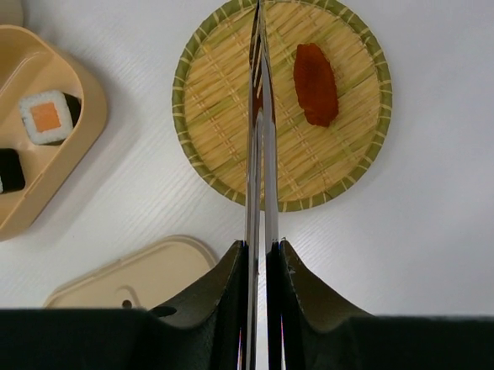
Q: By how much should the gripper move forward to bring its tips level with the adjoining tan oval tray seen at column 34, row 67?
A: 0.20 m.
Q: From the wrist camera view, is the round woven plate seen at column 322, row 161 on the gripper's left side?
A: Nope.
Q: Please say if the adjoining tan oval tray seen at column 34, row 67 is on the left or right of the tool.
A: Left.
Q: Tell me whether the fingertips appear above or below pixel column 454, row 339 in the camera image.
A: Above.
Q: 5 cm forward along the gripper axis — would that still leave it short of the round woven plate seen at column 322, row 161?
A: Yep.
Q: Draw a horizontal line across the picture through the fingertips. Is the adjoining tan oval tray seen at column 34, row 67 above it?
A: Yep.
